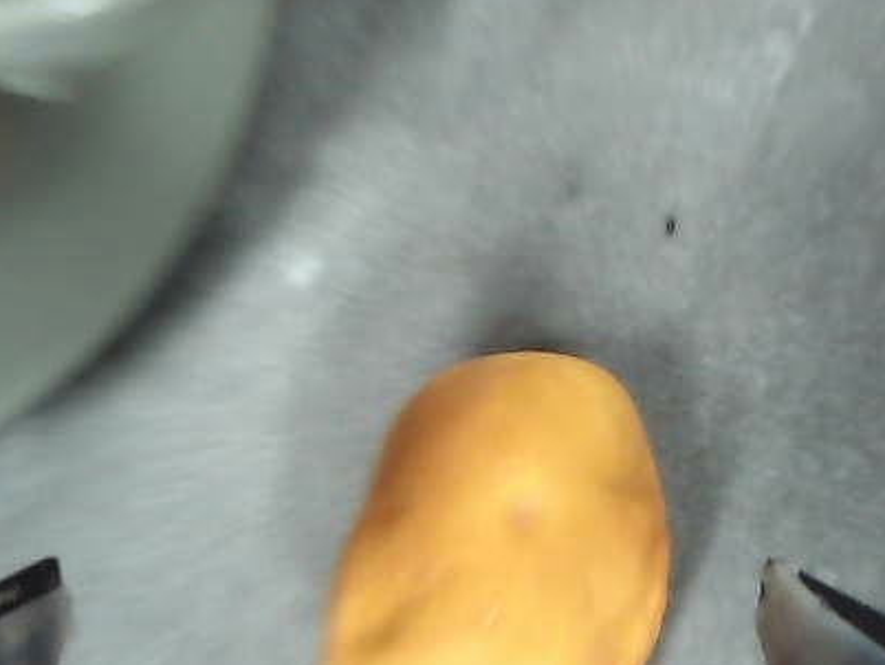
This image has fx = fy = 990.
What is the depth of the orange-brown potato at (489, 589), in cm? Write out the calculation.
Actual size: about 5.9 cm
Edge pixels: (351, 537), (651, 652)
Apparent size = sqrt((651 - 351)^2 + (652 - 537)^2) = 321 px
Distance from the camera = focal length * actual size / apparent size = 990 * 5.9 / 321 = 18.2 cm
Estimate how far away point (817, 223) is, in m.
0.228
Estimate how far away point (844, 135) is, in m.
0.230
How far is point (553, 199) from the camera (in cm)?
23.7
